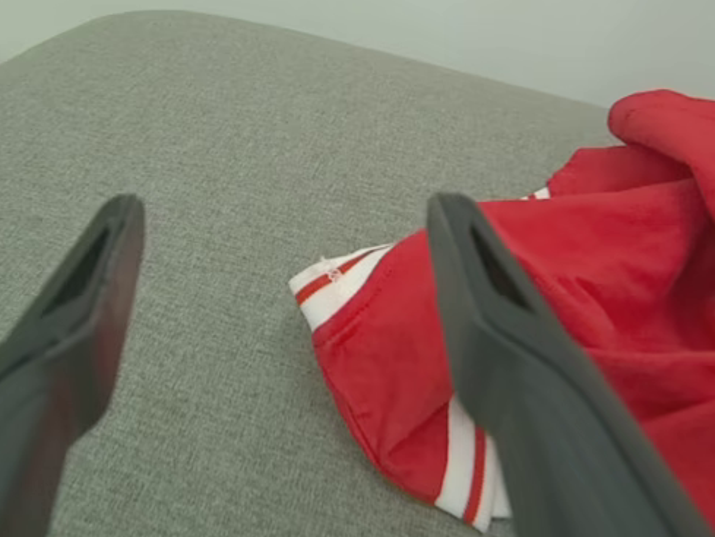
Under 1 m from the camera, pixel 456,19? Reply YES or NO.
YES
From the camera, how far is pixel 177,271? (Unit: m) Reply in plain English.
The z-distance from the camera to pixel 177,271 is 0.261 m.
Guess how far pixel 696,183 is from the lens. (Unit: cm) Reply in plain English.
The range from the camera to pixel 696,183 is 24.6 cm.
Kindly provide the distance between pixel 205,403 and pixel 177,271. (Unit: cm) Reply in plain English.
The Euclidean distance from pixel 205,403 to pixel 177,271 measures 5.7 cm.
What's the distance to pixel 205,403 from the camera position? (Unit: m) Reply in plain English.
Looking through the camera, pixel 205,403 is about 0.226 m away.
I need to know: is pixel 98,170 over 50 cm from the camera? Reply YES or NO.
NO
